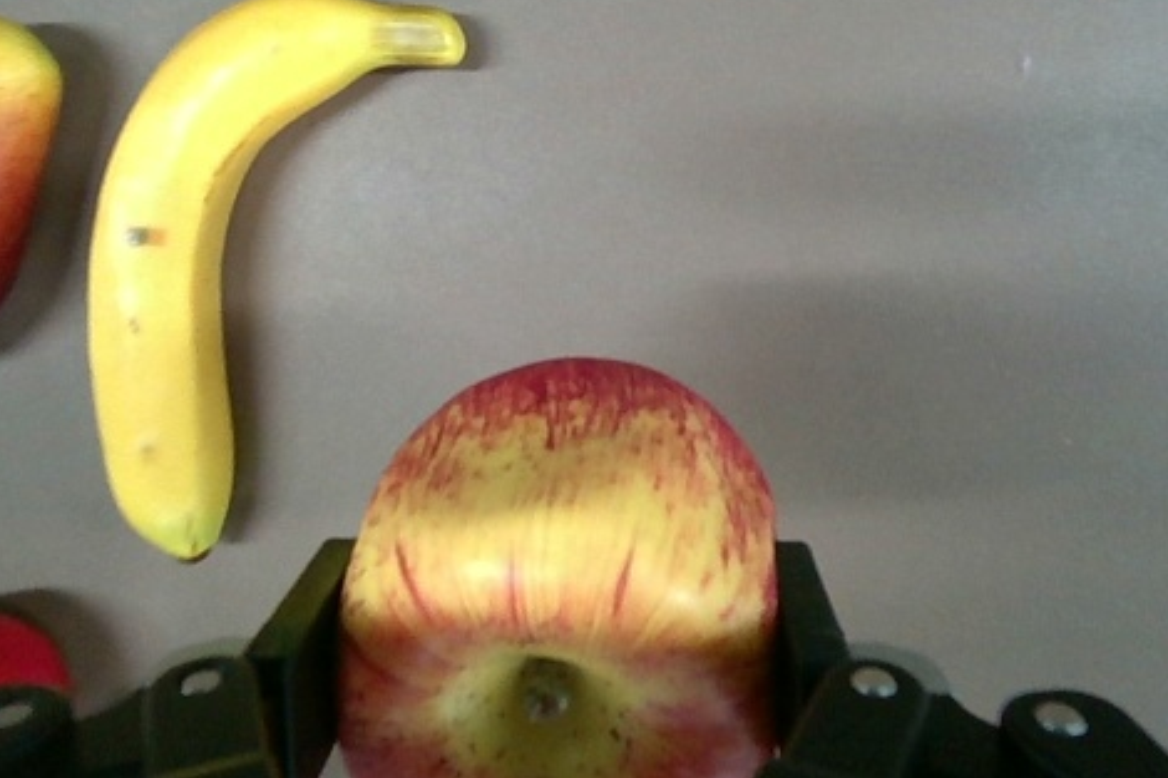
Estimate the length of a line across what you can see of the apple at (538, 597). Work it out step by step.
Real span ≈ 5.9 cm
Edges: (344, 597), (776, 597)
Span in pixels = 776 - 344 = 432 px
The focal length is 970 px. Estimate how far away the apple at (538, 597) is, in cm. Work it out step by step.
Depth = focal length × real span / span in pixels = 970 × 5.9 / 432 = 13.2 cm
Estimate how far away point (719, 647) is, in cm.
12.5
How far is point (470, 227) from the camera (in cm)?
31.3
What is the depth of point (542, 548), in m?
0.124
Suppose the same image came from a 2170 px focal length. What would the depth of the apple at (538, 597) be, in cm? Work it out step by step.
Depth = focal length × real span / span in pixels = 2170 × 5.9 / 432 = 29.6 cm
